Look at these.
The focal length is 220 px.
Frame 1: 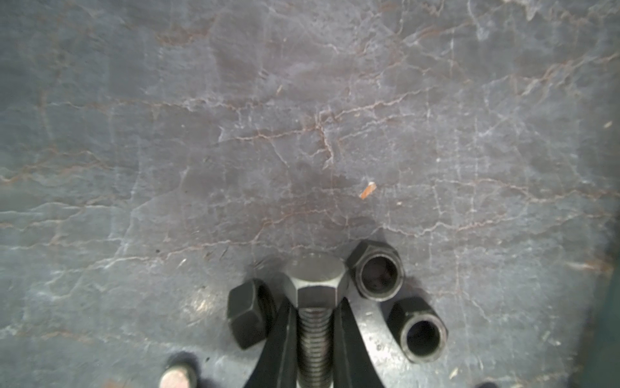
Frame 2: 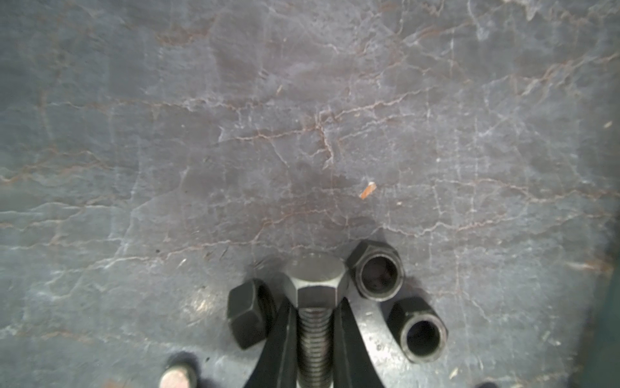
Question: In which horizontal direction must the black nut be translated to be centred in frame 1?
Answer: Left

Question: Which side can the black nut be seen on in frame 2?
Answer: Right

